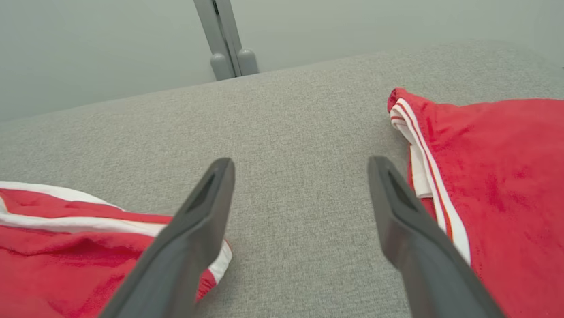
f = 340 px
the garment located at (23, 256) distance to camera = 248 mm
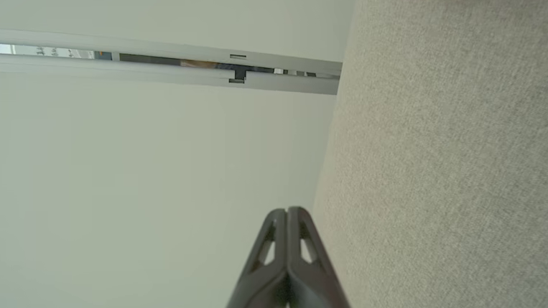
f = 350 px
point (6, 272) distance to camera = 1004 mm
